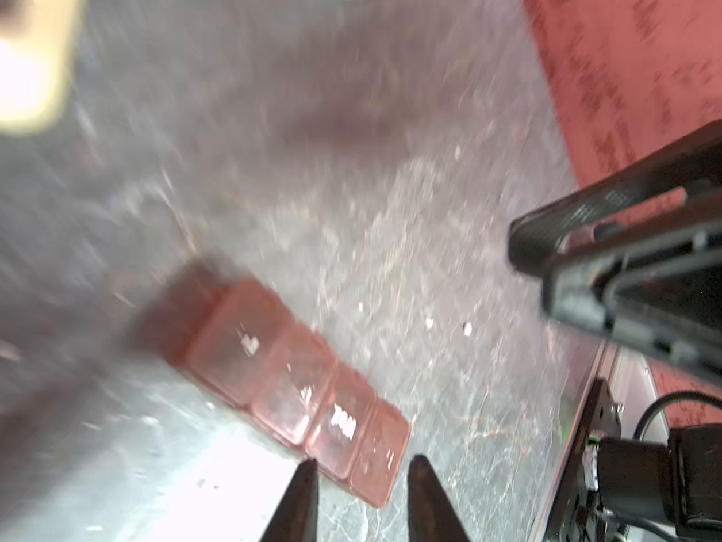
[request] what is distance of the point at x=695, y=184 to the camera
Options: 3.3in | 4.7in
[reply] 4.7in
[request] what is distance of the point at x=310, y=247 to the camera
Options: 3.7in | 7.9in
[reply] 7.9in
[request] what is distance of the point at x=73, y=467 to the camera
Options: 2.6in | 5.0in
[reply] 5.0in
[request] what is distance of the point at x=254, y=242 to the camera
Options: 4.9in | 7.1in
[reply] 7.1in
